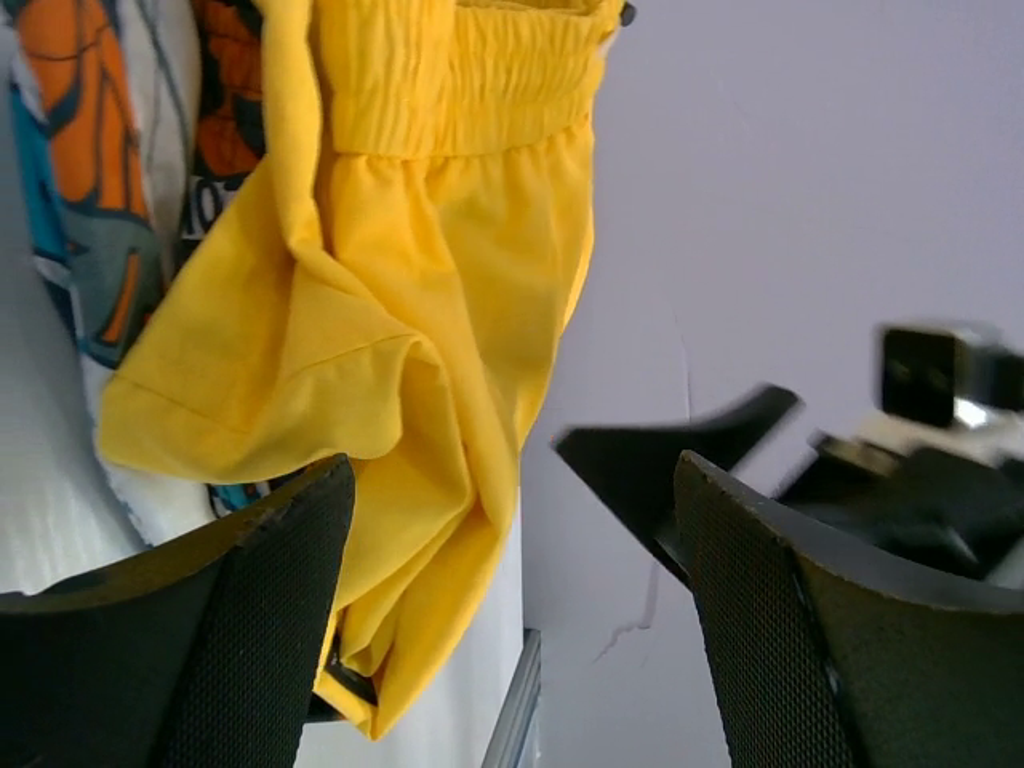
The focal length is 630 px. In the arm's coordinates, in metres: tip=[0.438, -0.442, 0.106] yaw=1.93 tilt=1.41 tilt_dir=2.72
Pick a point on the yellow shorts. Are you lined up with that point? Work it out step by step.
Yellow shorts: at (372, 308)
Spot straight below the gripper: (392, 449)
Gap right in the image ~ -0.004 m
Gap up in the image ~ 0.035 m
Image right, in the arm's axes = (cos(yaw), sin(yaw)) = (cos(1.93), sin(1.93)) = (-0.352, 0.936)
Image up, in the arm's axes = (-sin(yaw), cos(yaw)) = (-0.936, -0.352)
Move = gap right * image right + gap up * image up = -0.004 * (-0.352, 0.936) + 0.035 * (-0.936, -0.352) = (-0.031, -0.016) m
Target = tip + move = (0.438, -0.442) + (-0.031, -0.016) = (0.407, -0.458) m
Distance to move = sqrt((-0.031)**2 + (-0.016)**2) = 0.035 m
Lined up (within 0.02 m)? 0.035 >= 0.02, so no
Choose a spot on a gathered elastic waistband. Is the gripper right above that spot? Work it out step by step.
Gathered elastic waistband: at (432, 79)
Spot straight below the gripper: (392, 449)
Gap right in the image ~ 0.029 m
Gap up in the image ~ 0.097 m
Image right, in the arm's axes = (cos(yaw), sin(yaw)) = (cos(1.93), sin(1.93)) = (-0.352, 0.936)
Image up, in the arm's axes = (-sin(yaw), cos(yaw)) = (-0.936, -0.352)
Move = gap right * image right + gap up * image up = 0.029 * (-0.352, 0.936) + 0.097 * (-0.936, -0.352) = (-0.101, -0.007) m
Target = tip + move = (0.438, -0.442) + (-0.101, -0.007) = (0.337, -0.449) m
Distance to move = sqrt((-0.101)**2 + (-0.007)**2) = 0.101 m
Lined up (within 0.02 m)? 0.101 >= 0.02, so no
